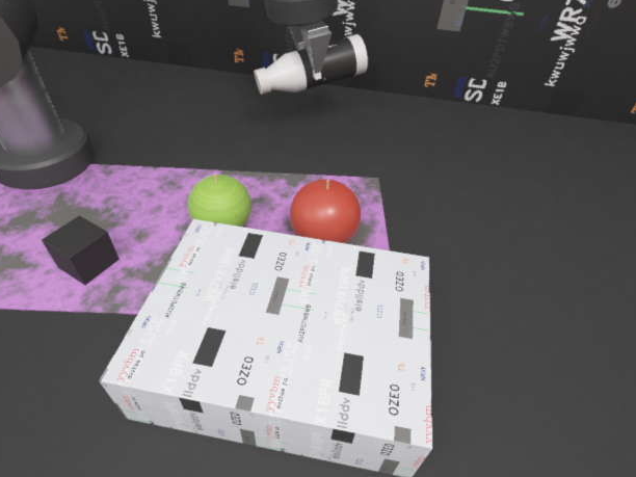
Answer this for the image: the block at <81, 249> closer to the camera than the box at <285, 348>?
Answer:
no
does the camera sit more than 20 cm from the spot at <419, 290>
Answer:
yes
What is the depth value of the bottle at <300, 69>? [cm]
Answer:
51.8 cm
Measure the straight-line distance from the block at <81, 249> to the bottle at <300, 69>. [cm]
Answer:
32.8 cm
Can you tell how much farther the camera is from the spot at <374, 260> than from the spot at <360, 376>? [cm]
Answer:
7.5 cm
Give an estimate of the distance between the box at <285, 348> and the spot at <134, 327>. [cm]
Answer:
11.0 cm
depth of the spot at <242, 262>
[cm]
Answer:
34.7 cm
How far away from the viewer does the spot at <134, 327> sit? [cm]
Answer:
29.9 cm
